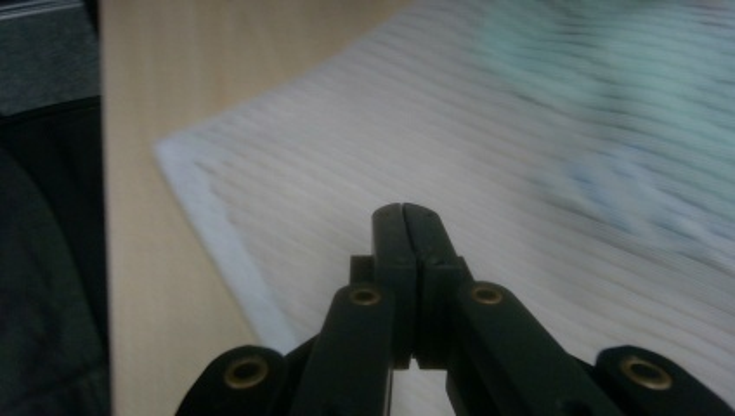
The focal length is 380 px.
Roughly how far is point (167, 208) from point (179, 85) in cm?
6.3

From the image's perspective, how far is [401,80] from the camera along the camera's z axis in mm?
176

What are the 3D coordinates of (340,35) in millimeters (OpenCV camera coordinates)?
(-13, -84, 183)

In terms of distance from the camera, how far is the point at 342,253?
147mm

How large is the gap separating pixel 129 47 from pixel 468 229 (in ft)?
0.610

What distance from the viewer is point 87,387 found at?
0.180 meters

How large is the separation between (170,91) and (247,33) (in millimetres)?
47

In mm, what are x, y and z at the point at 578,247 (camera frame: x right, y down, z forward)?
(83, 15, 147)

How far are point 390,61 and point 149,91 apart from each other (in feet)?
0.378

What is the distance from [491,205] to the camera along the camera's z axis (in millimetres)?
154

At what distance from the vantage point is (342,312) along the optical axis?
2.51 inches

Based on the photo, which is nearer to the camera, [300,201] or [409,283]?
[409,283]

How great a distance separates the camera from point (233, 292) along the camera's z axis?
0.464ft

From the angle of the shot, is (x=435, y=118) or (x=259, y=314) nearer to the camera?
(x=259, y=314)

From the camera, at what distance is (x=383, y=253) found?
0.078m

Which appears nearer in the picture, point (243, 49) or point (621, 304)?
point (621, 304)

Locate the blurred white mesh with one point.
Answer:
[347, 156]

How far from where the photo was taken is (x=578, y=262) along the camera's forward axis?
145 mm
